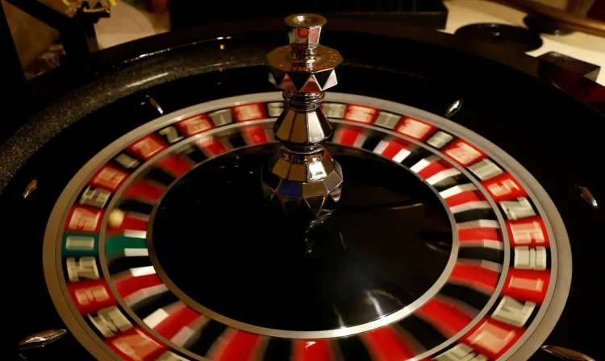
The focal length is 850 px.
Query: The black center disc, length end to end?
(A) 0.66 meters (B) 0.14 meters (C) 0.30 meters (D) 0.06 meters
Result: (C)
